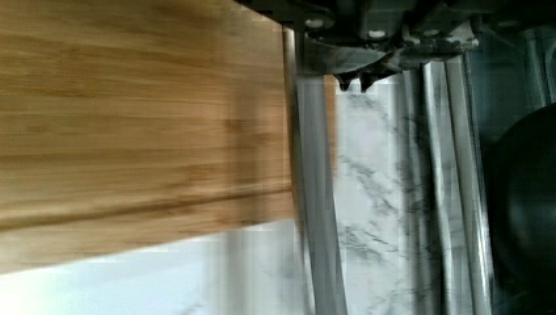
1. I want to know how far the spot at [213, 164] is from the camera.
Around 0.192 m.
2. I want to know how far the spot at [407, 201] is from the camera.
Around 0.321 m.
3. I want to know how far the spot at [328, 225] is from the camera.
Around 0.159 m.
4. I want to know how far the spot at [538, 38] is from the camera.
Around 0.450 m.
